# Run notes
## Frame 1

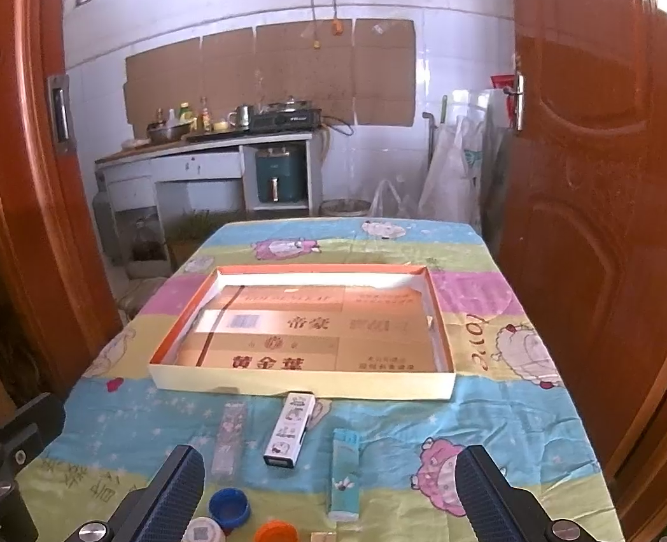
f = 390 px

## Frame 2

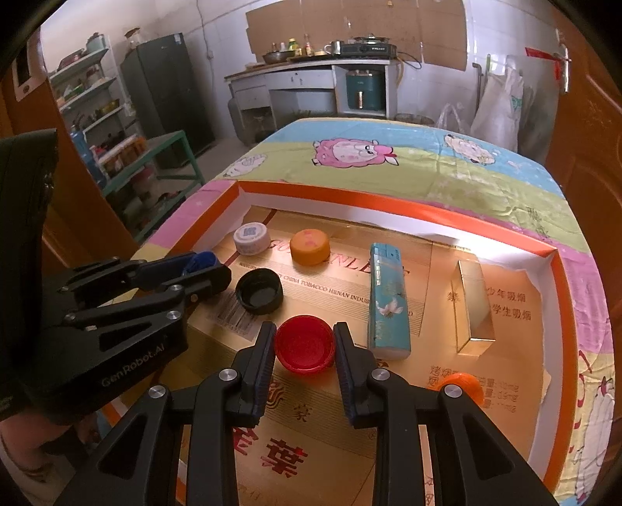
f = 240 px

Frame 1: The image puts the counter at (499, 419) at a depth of 0.315 metres.
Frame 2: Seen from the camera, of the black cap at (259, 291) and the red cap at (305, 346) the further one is the black cap.
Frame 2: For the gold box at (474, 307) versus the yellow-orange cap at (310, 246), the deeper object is the yellow-orange cap.
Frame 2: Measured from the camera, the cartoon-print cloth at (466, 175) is 0.236 metres away.
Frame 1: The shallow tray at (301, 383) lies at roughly 0.346 metres from the camera.
